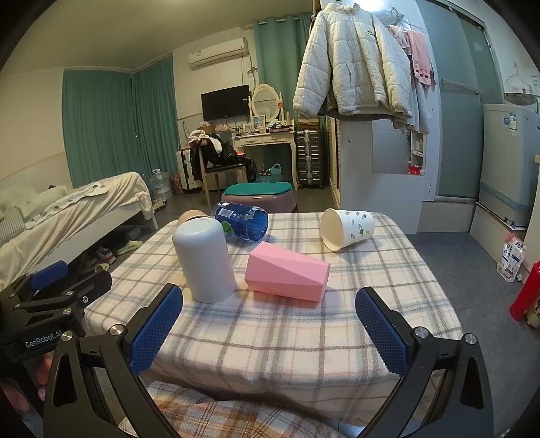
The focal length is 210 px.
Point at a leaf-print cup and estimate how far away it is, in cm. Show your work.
Pixel: (348, 229)
Endpoints: (347, 210), (347, 246)
Size in the image = 246 - 210 = 36 px
Physical size ≈ 5.9 cm
Depth = focal length * physical size / size in the image = 210 * 5.9 / 36 = 34.4 cm
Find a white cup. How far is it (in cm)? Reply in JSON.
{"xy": [204, 259], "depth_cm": 24.0}
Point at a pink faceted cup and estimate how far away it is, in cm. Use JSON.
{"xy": [287, 276], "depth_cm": 23.6}
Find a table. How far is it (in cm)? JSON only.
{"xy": [338, 337], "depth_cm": 19.4}
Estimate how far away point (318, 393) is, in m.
0.158
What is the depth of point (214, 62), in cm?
227.5
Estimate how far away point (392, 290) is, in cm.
24.0
